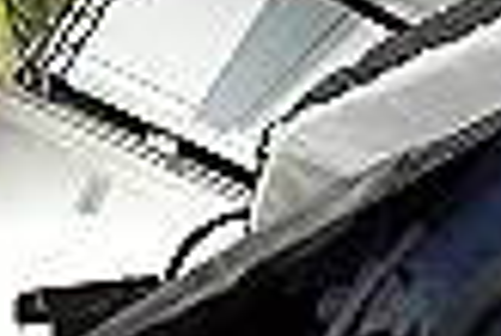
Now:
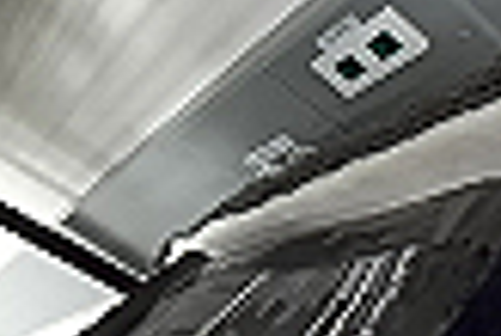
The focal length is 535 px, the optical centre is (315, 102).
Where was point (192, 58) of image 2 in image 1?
out of view
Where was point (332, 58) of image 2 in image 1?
out of view
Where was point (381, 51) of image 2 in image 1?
out of view
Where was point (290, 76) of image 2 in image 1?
out of view
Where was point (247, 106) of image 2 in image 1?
out of view
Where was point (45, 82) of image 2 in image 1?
out of view
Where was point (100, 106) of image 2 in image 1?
out of view
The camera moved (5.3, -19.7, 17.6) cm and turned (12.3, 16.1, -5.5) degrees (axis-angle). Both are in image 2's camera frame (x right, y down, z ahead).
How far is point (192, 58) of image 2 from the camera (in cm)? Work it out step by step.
Match in image 1: out of view, so can't triangulate
Depth ≈ 41.0 cm
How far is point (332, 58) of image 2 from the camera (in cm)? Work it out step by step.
Match in image 1: out of view, so can't triangulate
Depth ≈ 29.9 cm
